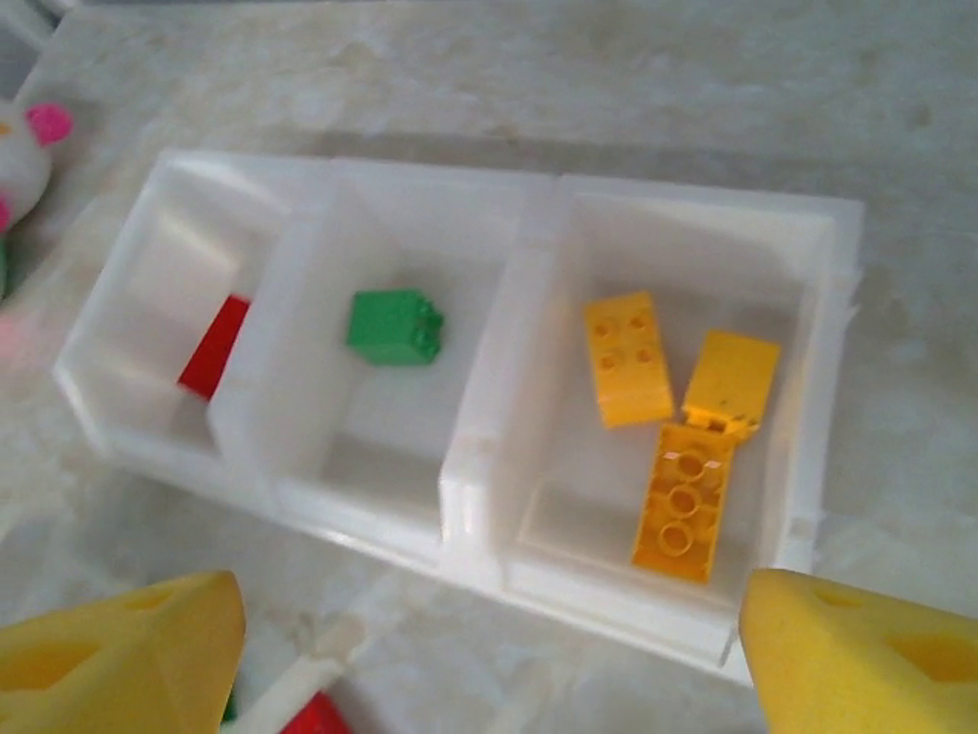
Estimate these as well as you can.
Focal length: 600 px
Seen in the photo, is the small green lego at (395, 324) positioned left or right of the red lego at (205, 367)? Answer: Right.
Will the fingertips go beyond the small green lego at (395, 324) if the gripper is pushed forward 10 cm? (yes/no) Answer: No.
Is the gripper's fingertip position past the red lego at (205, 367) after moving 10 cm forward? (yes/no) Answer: No.
